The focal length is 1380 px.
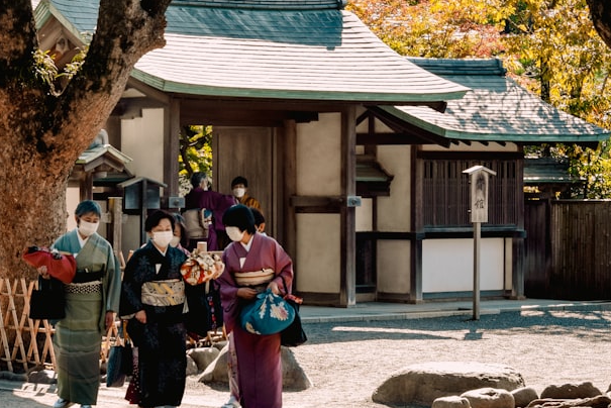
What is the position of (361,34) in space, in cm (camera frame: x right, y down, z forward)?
(87, -264, 2150)

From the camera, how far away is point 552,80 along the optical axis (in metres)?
26.9

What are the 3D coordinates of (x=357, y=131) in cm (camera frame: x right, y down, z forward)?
(81, -113, 2158)

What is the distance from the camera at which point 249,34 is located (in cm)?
2076

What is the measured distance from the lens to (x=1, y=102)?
1302 centimetres

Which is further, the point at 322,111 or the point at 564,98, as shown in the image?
the point at 564,98

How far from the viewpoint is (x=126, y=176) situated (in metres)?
17.6

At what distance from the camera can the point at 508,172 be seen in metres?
22.5

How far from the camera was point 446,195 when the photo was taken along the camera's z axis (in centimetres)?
2176

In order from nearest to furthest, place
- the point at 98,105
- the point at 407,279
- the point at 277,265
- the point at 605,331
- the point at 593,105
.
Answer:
the point at 277,265 < the point at 98,105 < the point at 605,331 < the point at 407,279 < the point at 593,105

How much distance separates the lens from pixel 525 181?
79.4 ft

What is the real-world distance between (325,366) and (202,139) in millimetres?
13264

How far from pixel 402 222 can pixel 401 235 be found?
0.23 metres

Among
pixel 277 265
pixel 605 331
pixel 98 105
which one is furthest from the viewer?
pixel 605 331

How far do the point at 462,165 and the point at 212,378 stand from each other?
10.1 meters

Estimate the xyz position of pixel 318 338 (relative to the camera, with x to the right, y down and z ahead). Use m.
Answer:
(0.15, 1.58, 16.26)

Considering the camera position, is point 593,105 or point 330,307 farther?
point 593,105

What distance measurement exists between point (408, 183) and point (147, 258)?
1125 cm

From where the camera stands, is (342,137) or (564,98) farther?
(564,98)

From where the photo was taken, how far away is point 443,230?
2154cm

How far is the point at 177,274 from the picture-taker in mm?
10544

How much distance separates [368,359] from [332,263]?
20.1ft

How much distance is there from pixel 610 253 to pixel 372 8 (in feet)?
28.1
